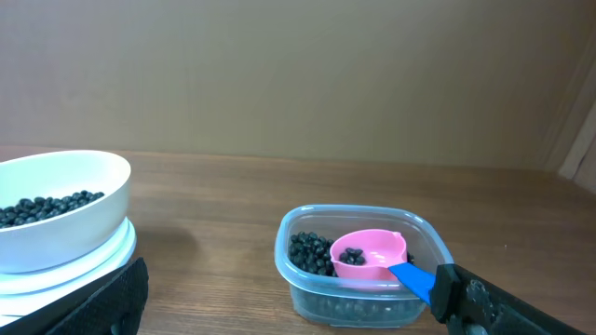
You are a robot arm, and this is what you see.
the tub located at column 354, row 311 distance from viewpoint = 26.1 cm
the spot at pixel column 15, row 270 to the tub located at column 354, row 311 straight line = 29.8 cm
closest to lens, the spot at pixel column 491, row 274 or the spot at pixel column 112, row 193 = the spot at pixel column 112, row 193
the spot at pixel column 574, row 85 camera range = 56.0 cm
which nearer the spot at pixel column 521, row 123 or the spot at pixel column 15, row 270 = the spot at pixel column 15, row 270
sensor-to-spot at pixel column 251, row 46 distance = 54.9 cm
